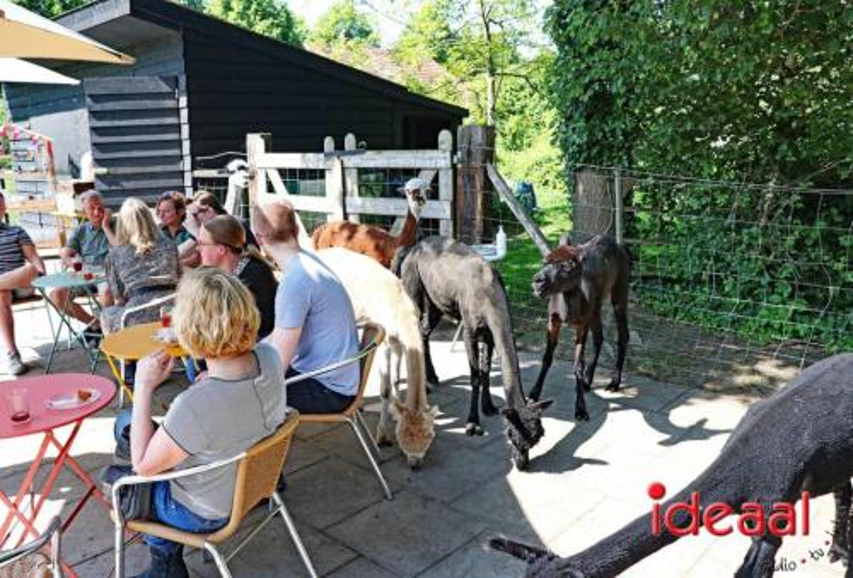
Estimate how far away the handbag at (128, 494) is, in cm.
225.4
